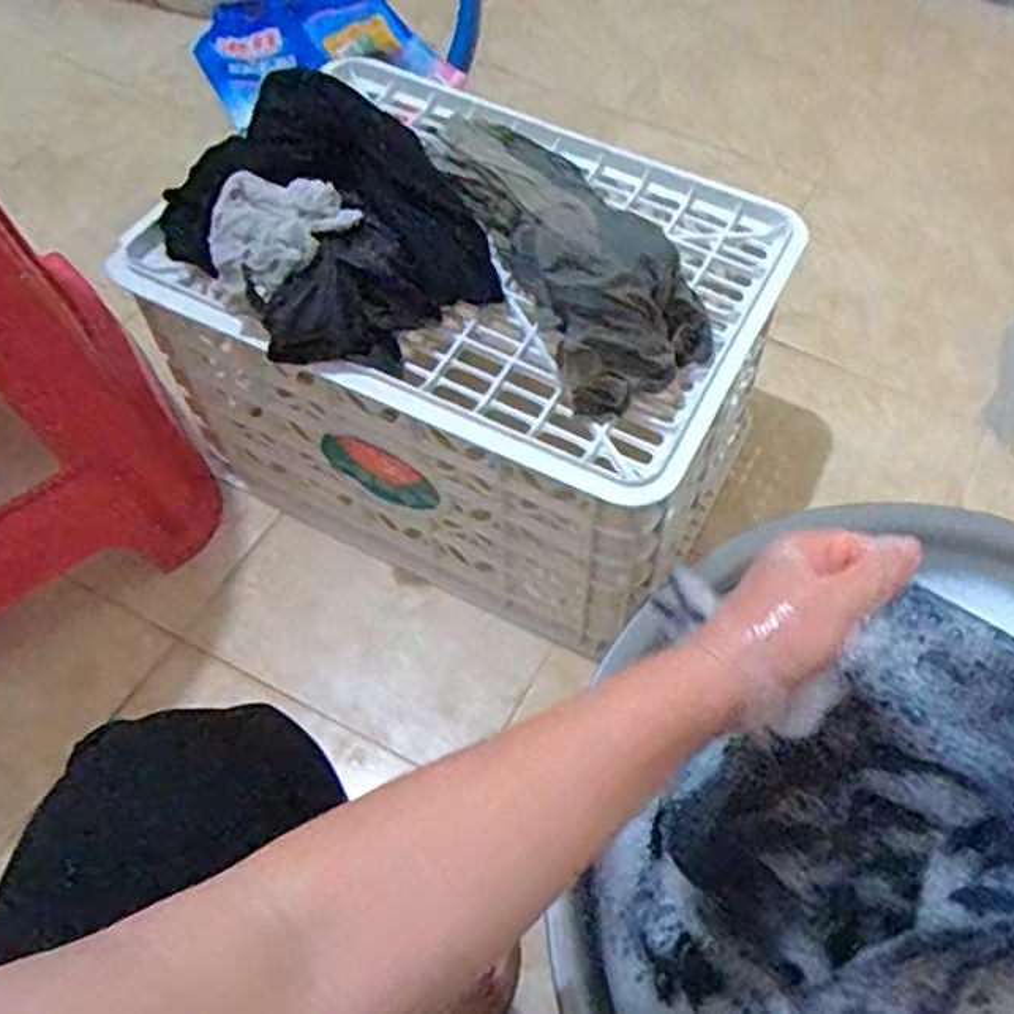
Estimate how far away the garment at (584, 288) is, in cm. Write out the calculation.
Edge pixels: (455, 116), (619, 417)
Real size ≈ 25.6 cm
Apparent size = sqrt((619 - 455)^2 + (417 - 116)^2) = 343 px
Focal length ≈ 880 px
Depth = focal length * real size / apparent size = 880 * 25.6 / 343 = 65.7 cm
